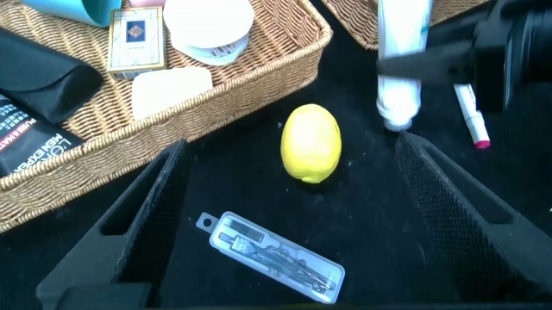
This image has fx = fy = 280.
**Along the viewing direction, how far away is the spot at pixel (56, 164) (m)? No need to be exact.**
about 0.22m

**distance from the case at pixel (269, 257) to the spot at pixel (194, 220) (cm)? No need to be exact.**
about 8cm

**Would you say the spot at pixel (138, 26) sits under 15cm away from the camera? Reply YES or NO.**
NO

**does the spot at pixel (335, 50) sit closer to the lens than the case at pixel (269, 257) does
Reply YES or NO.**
NO

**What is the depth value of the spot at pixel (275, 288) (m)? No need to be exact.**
about 0.25m

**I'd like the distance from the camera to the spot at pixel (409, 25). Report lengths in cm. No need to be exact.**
about 22cm

